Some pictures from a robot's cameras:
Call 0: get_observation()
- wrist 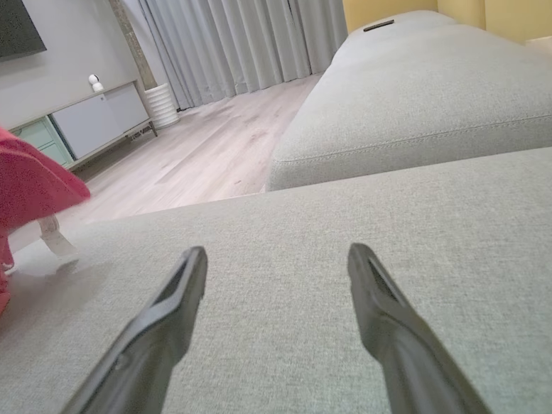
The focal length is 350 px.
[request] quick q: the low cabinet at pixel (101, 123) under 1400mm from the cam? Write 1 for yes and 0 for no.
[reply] 0
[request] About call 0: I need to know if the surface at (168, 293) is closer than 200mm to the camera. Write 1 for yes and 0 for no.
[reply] 1
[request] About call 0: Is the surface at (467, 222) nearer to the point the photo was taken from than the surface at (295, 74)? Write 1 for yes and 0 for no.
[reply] 1
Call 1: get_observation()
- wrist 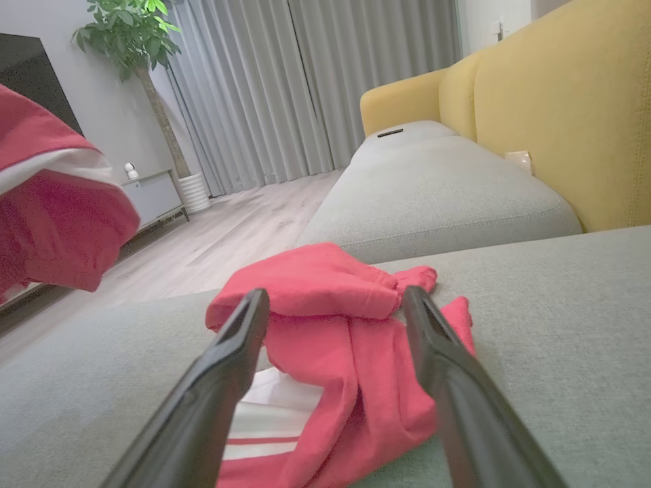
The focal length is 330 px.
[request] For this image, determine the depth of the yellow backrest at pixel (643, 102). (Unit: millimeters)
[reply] The camera is separated from the yellow backrest at pixel (643, 102) by 446mm.
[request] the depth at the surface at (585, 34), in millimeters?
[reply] From where the picture was taken, the surface at (585, 34) is about 548mm away.
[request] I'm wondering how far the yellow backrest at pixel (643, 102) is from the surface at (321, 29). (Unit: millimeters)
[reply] Between the surface at (321, 29) and the yellow backrest at pixel (643, 102), the distance is 3502mm.
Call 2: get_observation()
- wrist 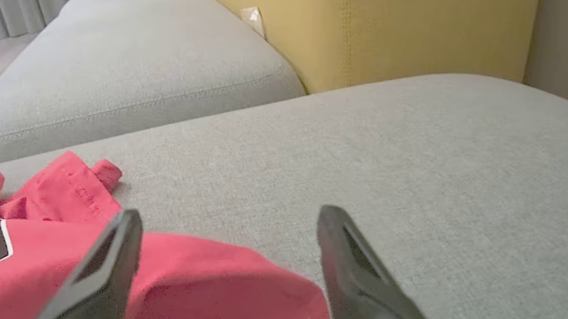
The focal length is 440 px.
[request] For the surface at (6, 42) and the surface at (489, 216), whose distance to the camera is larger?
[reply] Comparing how far the surface at (6, 42) and the surface at (489, 216) are from the camera, the farther is the surface at (6, 42).
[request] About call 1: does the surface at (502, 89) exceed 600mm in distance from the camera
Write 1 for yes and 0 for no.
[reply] 1
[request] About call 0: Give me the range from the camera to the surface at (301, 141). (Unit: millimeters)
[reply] The estimated depth of the surface at (301, 141) from the camera is 643mm.
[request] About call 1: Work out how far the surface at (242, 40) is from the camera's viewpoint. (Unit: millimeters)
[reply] Looking through the camera, the surface at (242, 40) is about 3533mm away.
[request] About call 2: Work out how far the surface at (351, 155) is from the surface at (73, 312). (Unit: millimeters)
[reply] The surface at (73, 312) lies at a distance from the surface at (351, 155) of about 276mm.
